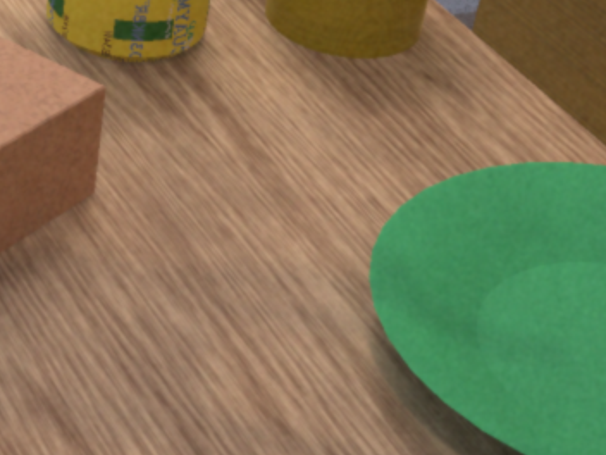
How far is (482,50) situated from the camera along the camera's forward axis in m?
0.89

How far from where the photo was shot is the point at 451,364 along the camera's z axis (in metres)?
0.66

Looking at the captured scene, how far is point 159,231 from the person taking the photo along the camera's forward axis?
725mm

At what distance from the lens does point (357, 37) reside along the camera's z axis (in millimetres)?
862

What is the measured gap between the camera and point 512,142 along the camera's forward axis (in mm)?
826
